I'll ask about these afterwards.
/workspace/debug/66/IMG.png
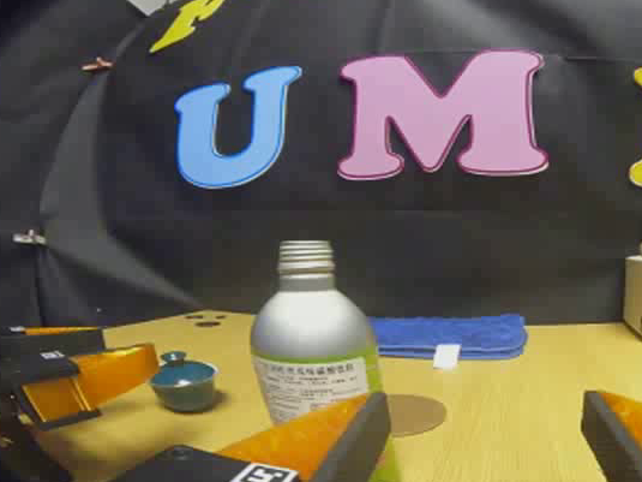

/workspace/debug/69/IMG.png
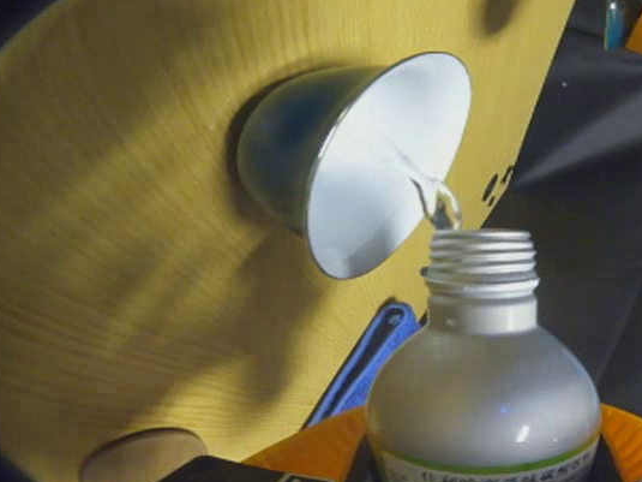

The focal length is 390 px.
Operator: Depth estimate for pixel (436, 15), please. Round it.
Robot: 21 cm
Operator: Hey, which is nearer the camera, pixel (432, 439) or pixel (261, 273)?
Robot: pixel (432, 439)
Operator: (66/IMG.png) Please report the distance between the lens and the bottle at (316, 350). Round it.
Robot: 16 cm
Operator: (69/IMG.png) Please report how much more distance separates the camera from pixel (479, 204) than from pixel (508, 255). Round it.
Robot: 43 cm
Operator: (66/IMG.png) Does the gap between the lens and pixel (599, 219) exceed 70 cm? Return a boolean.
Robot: false
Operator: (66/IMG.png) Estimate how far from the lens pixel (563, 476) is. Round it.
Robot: 16 cm
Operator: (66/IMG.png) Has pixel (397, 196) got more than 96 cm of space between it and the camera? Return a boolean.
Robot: false
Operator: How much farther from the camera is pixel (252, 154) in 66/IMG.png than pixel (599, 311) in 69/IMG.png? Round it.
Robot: 30 cm
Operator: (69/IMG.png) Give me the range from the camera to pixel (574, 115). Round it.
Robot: 50 cm
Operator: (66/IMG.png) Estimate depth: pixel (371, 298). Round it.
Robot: 70 cm
